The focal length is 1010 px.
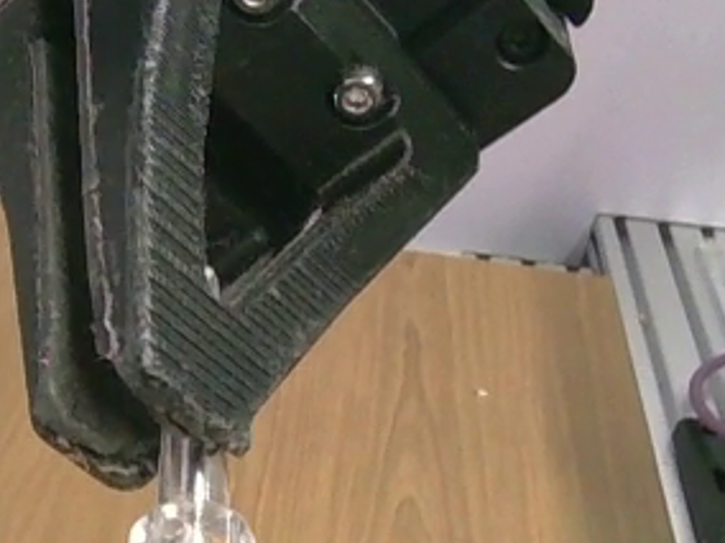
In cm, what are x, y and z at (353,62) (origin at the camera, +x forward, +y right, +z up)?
(14.6, -0.2, 3.0)

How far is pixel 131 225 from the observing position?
0.348ft

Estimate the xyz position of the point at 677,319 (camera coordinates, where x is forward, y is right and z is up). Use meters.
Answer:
(0.621, 0.188, -0.030)

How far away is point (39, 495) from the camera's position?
1.439 ft

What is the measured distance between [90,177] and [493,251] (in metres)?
0.623

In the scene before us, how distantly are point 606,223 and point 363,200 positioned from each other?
59.0cm

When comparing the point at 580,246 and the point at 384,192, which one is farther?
the point at 580,246

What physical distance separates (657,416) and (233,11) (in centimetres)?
45.6

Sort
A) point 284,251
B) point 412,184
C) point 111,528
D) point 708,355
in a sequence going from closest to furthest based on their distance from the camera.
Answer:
point 284,251
point 412,184
point 111,528
point 708,355

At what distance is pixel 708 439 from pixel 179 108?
1.505 ft

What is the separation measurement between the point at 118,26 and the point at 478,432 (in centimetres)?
41.8

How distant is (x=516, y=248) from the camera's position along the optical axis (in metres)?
0.724

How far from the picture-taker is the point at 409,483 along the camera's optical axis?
0.478m

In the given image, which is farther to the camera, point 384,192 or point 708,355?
point 708,355

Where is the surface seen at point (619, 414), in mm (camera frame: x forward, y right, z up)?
(542, 135, -77)

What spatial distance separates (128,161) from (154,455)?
33 millimetres

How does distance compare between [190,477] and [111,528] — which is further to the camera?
[111,528]

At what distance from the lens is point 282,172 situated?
15.8cm

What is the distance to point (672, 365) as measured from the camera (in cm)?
58.3

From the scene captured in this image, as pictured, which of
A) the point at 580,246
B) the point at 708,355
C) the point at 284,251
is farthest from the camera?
the point at 580,246

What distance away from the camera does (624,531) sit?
1.548 feet

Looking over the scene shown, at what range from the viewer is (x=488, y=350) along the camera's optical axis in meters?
0.573

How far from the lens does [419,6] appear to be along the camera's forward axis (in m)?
0.158
